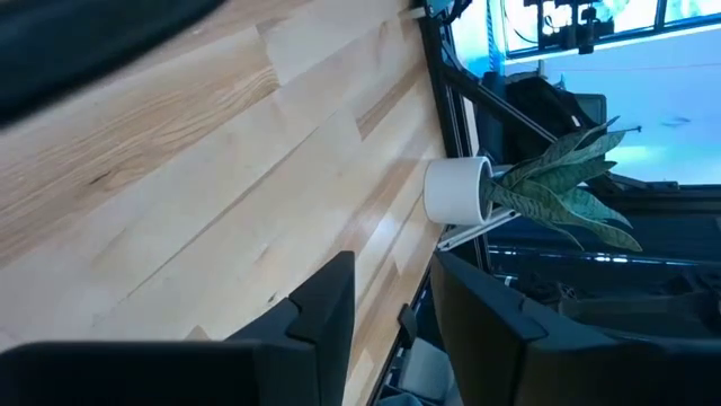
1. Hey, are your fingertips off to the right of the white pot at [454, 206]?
No.
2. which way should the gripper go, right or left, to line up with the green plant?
Right.
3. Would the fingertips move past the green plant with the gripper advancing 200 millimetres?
No.
